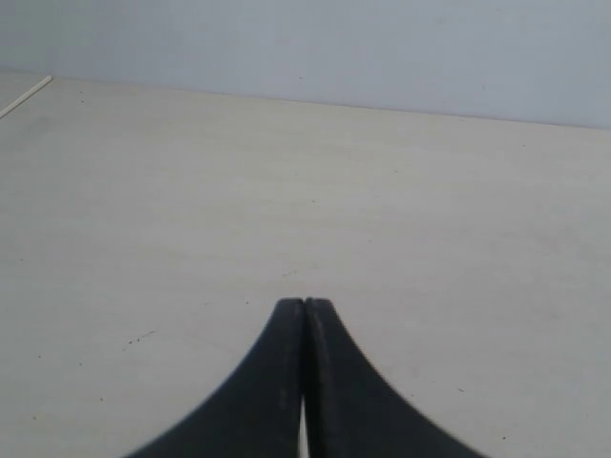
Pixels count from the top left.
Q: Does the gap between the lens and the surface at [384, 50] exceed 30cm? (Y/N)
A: Y.
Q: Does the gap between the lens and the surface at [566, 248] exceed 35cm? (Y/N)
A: Y.
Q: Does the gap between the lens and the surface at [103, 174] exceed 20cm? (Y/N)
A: Y.
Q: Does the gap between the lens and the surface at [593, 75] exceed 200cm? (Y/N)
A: N.
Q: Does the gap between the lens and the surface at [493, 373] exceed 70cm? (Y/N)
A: N.
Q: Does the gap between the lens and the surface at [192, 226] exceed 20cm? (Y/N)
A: Y.
